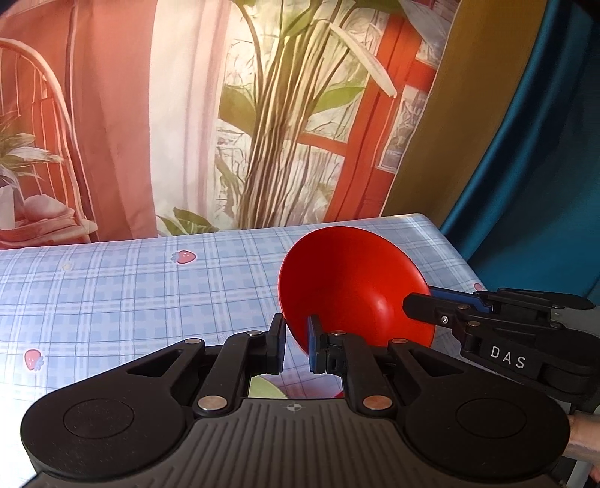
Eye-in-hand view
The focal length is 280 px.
What's the distance to the spot at pixel 465,233 from the camera position? Answer in centimetres. Number only.
55.2
Estimate how far from the lens the spot at pixel 225,192 is. Answer in centimetres. Number only.
39.2
For the log: distance between the spot at pixel 128,238 and the spot at pixel 402,354? Answer in centimetres. Number only.
44.5
depth from camera for the spot at pixel 128,238
Answer in centimetres. Number only.
40.2
